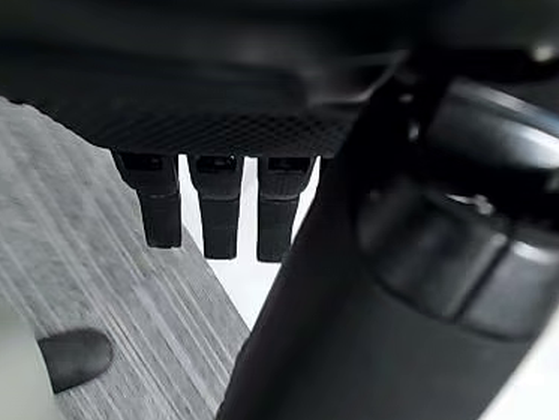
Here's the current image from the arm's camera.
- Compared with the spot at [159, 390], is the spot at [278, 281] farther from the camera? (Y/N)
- N
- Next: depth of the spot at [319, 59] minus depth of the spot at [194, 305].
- roughly -21.9 inches
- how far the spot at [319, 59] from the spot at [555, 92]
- roughly 1.0 inches
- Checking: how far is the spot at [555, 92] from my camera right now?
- roughly 2.2 inches
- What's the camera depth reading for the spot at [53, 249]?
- roughly 22.1 inches
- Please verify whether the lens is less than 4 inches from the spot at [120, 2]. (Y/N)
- Y
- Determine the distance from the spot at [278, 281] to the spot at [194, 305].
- roughly 23.0 inches
